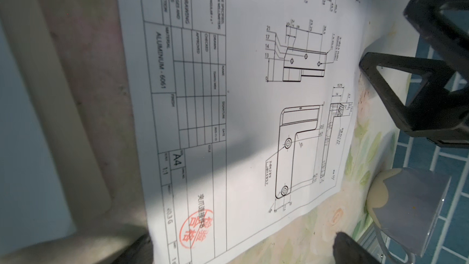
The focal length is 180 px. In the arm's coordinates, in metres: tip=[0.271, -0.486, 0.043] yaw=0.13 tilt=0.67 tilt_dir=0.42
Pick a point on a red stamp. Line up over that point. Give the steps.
Red stamp: at (197, 228)
Where the gripper would land: (213, 210)
Error right in the image ≈ -0.011 m
Error up in the image ≈ -0.008 m
Image right, in the arm's axes = (cos(yaw), sin(yaw)) = (cos(0.13), sin(0.13)) = (0.992, 0.130)
Image up, in the arm's axes = (-sin(yaw), cos(yaw)) = (-0.130, 0.992)
Move = error right · image right + error up · image up = -0.011 · (0.992, 0.130) + (-0.008) · (-0.130, 0.992) = (-0.010, -0.009) m
Goal = tip + move = (0.271, -0.486) + (-0.010, -0.009) = (0.261, -0.495) m
Distance to move = √((-0.010)² + (-0.009)²) = 0.013 m
Lined up before moving (within 0.02 m)? 0.013 < 0.02, so yes
